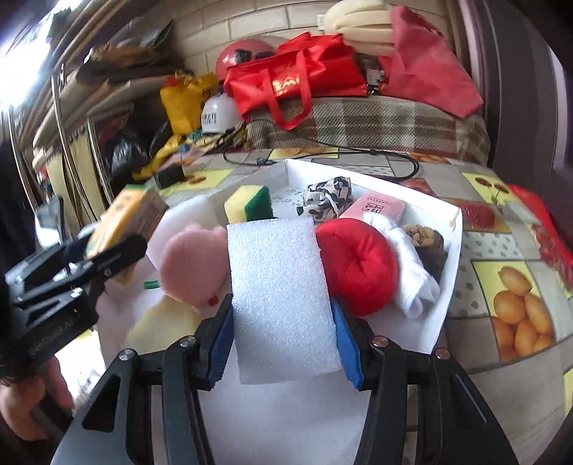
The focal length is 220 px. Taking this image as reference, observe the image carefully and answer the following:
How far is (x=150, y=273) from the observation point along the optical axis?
0.697ft

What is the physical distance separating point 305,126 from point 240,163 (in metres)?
0.234

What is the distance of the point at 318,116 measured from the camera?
0.531 m

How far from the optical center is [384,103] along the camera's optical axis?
0.447 m

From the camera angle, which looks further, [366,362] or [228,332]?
[228,332]

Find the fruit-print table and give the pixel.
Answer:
(501, 200)

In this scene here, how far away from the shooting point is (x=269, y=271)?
4.64 inches

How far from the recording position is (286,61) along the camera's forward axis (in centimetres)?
46.0

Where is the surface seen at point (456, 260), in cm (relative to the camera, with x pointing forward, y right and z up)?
(12.9, 13.0, -1.4)

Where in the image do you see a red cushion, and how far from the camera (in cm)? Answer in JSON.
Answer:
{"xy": [358, 261], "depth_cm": 14.0}

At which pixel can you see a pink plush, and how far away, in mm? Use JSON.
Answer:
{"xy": [192, 265], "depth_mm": 144}

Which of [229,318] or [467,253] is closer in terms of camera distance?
[229,318]

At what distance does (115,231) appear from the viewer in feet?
0.383

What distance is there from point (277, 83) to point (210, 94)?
39.4 cm

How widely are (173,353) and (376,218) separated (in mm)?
175

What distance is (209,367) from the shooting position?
2.67 inches

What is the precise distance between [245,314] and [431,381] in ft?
0.297

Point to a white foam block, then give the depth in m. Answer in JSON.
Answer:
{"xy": [283, 300], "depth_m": 0.109}

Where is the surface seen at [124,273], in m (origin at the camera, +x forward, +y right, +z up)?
(0.125, -0.113, -0.022)

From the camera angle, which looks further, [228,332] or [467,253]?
[467,253]

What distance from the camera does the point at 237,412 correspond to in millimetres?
104
